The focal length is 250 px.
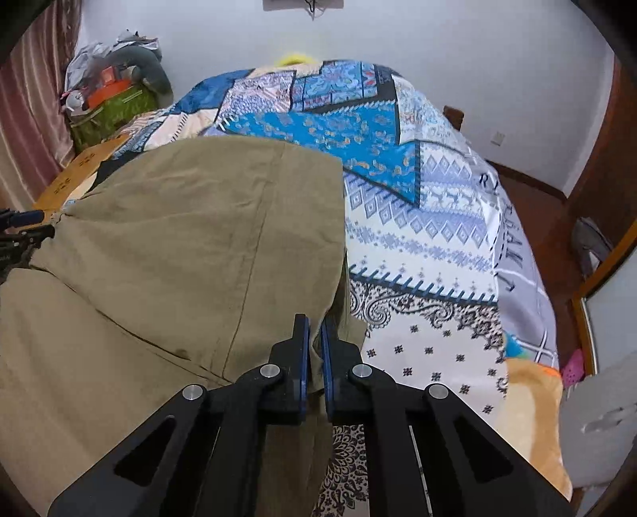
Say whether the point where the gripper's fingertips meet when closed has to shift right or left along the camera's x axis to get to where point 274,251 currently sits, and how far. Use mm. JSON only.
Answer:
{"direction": "left", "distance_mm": 25}

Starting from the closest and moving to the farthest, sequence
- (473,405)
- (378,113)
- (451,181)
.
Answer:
(473,405), (451,181), (378,113)

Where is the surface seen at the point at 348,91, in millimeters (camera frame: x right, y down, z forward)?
(78, -359, 417)

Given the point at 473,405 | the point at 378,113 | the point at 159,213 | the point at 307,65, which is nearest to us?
the point at 473,405

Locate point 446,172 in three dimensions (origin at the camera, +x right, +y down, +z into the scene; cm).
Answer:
(17.4, -11.9, 26.8)

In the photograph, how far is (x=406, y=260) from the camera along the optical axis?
213 mm

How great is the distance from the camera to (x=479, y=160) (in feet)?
1.006

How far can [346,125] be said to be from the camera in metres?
0.306

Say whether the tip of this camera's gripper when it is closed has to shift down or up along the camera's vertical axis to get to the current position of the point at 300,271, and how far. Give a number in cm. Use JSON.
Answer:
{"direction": "up", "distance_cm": 3.2}

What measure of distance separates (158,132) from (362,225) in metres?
0.546

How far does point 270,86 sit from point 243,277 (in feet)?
1.846

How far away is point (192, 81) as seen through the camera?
1.117 m

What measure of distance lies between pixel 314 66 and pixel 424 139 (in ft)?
1.327

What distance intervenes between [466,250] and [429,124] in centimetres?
22.8

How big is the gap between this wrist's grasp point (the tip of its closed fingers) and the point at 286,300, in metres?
0.024

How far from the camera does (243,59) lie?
1010 mm

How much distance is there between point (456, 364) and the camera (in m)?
0.138

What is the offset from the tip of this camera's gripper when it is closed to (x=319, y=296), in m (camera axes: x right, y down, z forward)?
(0.003, -0.018, 0.012)

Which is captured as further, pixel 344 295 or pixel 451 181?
pixel 451 181

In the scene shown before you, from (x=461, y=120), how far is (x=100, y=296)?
943 millimetres

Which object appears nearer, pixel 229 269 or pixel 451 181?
pixel 229 269

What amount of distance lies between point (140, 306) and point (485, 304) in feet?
0.848

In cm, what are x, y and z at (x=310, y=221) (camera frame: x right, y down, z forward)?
(-0.1, -3.1, 17.6)

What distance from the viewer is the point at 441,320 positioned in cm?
17.3

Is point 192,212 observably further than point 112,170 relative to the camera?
No

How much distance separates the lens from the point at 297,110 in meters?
0.463

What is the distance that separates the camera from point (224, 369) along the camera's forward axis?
11.4 centimetres
